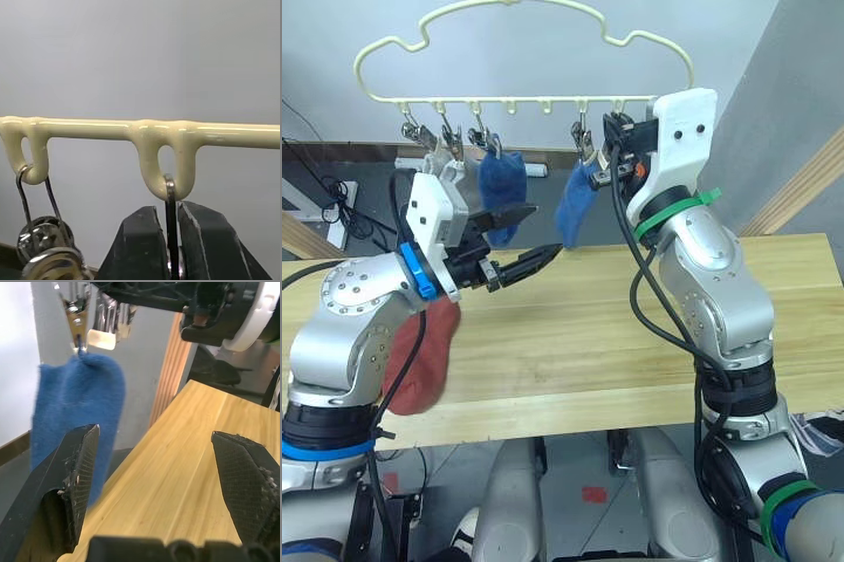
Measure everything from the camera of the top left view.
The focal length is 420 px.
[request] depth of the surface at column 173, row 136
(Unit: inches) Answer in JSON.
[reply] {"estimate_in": 5}
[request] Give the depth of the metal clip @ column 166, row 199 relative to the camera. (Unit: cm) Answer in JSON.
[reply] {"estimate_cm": 11}
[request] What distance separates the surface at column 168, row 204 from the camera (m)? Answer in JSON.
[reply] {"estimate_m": 0.11}
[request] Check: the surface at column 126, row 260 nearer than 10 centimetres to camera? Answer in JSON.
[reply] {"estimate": true}
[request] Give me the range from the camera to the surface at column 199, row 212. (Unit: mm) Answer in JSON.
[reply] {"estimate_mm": 90}
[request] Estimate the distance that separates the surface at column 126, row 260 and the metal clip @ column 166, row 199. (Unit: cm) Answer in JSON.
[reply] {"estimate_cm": 4}
